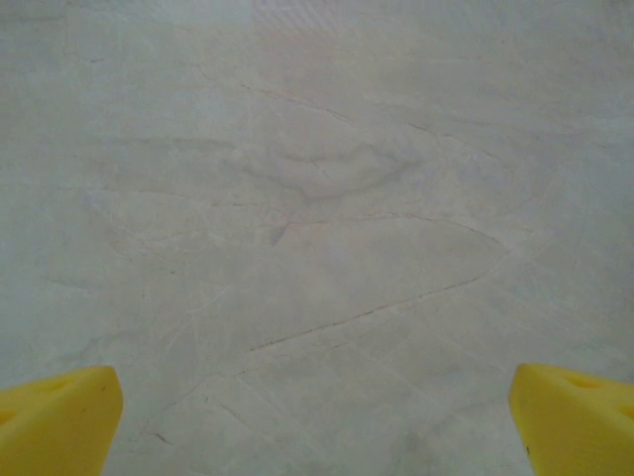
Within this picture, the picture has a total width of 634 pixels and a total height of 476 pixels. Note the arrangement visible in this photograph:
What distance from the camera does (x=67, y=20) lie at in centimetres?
27.2

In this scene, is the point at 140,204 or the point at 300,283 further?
the point at 140,204

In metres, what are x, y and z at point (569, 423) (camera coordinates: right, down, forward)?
(0.050, 0.035, 0.074)

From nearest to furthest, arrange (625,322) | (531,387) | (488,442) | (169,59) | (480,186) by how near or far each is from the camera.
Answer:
(531,387) → (488,442) → (625,322) → (480,186) → (169,59)

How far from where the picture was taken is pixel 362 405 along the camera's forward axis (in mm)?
136

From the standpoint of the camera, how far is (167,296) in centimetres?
15.7

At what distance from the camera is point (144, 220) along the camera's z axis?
17.7 centimetres

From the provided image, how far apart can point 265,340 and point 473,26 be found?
0.880ft

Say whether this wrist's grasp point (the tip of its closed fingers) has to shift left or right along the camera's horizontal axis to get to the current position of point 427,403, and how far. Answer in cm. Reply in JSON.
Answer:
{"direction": "right", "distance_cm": 4.0}

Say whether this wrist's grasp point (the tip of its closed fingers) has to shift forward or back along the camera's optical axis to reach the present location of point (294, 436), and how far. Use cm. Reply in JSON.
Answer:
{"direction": "forward", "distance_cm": 3.7}

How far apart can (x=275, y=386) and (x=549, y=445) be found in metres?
0.086

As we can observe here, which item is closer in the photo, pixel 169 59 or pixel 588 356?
pixel 588 356

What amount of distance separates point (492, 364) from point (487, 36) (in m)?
0.236

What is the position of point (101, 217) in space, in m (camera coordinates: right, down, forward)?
(-0.096, -0.010, 0.177)

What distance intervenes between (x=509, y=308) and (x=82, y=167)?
8.25 inches

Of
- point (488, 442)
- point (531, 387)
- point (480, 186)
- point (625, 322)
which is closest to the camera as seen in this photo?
point (531, 387)

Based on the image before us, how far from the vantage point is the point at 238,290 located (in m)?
0.159

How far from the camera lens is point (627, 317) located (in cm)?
15.6

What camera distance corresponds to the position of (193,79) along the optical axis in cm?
23.6

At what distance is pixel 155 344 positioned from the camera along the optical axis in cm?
14.6

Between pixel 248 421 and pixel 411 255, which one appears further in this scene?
pixel 411 255

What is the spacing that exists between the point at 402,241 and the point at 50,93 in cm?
21.9

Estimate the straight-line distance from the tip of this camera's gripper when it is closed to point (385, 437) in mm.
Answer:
54

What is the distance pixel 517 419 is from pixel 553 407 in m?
0.016

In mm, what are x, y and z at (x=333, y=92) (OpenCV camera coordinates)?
(13, -87, 232)

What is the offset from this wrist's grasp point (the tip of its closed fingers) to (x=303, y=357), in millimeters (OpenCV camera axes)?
(-4, 9, 52)

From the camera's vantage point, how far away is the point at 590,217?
184 mm
